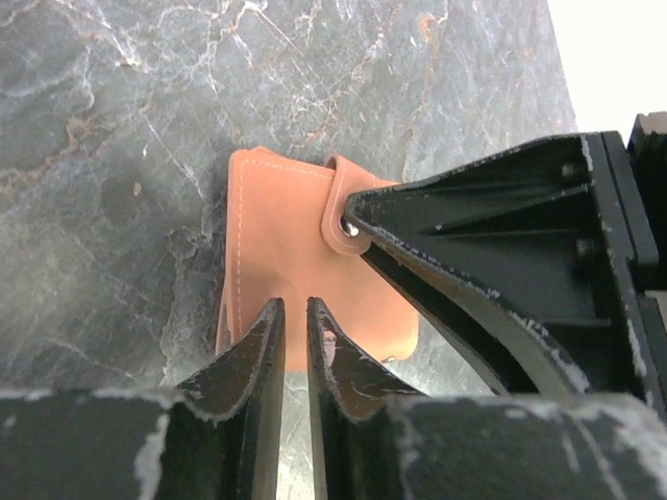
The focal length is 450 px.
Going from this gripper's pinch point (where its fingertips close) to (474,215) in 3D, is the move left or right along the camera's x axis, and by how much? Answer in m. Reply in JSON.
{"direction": "right", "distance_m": 0.057}

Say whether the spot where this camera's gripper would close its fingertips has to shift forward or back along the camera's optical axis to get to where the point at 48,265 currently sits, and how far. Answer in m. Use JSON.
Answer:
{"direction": "back", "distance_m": 0.038}

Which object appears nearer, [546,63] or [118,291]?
[118,291]

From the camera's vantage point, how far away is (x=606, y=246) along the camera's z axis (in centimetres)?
11.3

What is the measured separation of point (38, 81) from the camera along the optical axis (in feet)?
0.36

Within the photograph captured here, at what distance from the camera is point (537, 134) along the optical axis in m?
0.41

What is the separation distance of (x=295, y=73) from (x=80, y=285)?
0.12 metres

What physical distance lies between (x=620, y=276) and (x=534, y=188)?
4.9 cm

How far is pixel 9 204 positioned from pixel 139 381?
0.06 m

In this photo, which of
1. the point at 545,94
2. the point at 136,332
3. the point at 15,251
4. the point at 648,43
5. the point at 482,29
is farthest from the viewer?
the point at 648,43

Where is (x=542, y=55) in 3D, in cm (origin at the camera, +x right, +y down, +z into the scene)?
(19.5, -18.2, 43.6)

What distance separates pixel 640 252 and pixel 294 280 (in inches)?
3.99

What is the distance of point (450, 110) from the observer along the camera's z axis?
28.6 cm

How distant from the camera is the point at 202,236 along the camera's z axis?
14.6 cm

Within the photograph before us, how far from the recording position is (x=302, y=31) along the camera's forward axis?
0.19 m

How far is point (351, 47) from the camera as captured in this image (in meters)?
0.21

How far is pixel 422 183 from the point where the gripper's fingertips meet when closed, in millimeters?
62

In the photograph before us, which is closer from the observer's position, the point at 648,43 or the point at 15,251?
the point at 15,251

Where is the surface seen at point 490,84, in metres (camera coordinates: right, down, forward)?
(0.113, -0.120, 0.336)

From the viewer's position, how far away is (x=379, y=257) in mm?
179

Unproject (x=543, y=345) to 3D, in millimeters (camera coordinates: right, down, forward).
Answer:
(48, 22, 106)

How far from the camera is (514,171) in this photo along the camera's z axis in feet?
0.49

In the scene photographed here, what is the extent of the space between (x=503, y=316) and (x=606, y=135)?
0.06 meters

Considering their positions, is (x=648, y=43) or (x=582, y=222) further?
(x=648, y=43)

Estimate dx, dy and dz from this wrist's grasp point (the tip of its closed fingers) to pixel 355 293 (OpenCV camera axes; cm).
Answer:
(2.2, -0.1, 3.7)

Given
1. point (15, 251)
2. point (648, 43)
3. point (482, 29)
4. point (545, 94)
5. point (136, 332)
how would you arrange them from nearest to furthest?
point (15, 251) → point (136, 332) → point (482, 29) → point (545, 94) → point (648, 43)

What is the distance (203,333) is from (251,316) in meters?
0.02
